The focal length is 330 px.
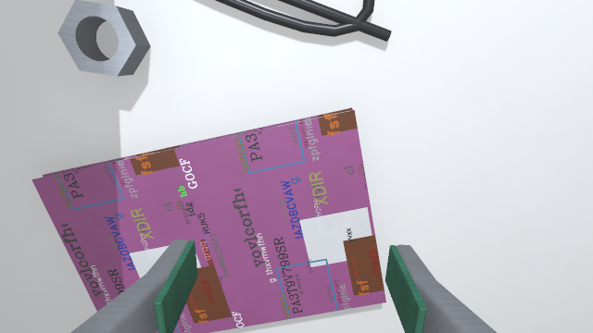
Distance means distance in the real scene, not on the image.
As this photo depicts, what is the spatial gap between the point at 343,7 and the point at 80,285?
0.288 m

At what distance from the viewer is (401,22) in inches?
8.09

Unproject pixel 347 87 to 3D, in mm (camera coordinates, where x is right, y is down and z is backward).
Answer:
(34, -52, -218)

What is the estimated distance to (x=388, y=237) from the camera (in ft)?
0.828

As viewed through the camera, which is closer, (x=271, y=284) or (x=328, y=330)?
(x=271, y=284)

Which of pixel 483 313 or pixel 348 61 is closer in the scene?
pixel 348 61

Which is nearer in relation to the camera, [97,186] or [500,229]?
[97,186]

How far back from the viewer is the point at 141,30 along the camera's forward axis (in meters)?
0.205

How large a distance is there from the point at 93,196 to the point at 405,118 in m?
0.222

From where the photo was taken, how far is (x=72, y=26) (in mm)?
189

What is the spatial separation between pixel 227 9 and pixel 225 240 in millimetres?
155

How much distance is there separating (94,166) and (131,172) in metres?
0.024

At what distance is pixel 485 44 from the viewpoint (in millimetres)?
209

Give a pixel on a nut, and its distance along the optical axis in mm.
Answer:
(86, 43), 200 mm

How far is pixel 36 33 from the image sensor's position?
0.209 meters

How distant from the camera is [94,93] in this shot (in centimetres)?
22.1

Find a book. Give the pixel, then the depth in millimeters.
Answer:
(241,217), 236 millimeters

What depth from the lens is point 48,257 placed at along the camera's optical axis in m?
0.260

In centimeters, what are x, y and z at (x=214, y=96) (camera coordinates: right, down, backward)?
(-5.4, -4.6, -22.0)
